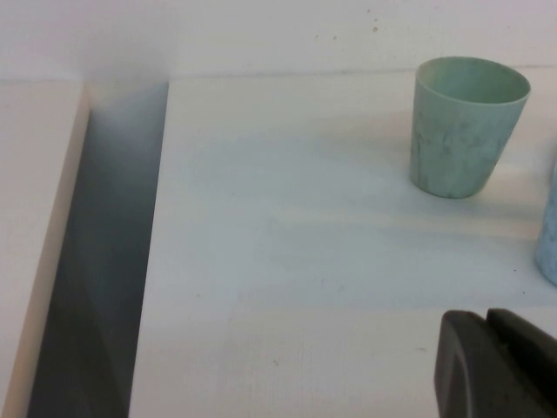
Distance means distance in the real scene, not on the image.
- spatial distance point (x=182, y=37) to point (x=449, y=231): 34.2 cm
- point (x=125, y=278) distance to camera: 76.7 cm
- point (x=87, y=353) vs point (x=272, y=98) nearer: Point (x=272, y=98)
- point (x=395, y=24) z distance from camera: 56.2 cm
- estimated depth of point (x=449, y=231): 37.5 cm
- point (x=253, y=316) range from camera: 31.2 cm
